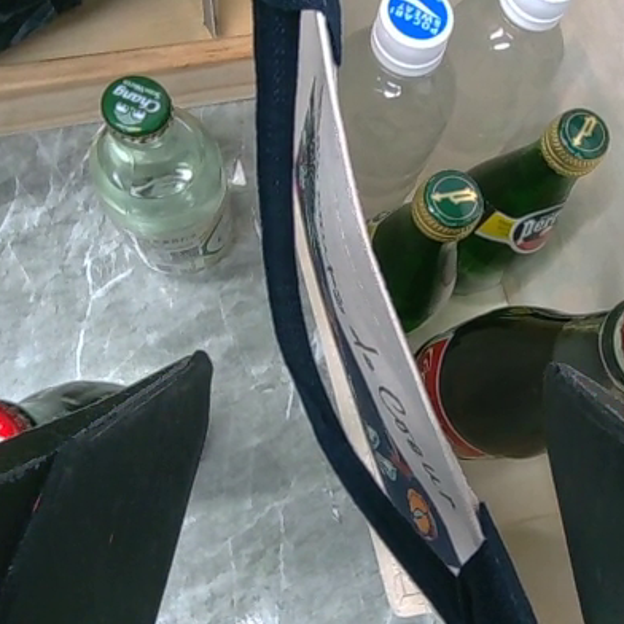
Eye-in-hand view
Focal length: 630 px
Side to side, the width of the green cap at pixel 136,101 is about 3 centimetres.
Measured from the camera, the green Perrier bottle at pixel 414,239 is 28 centimetres away.
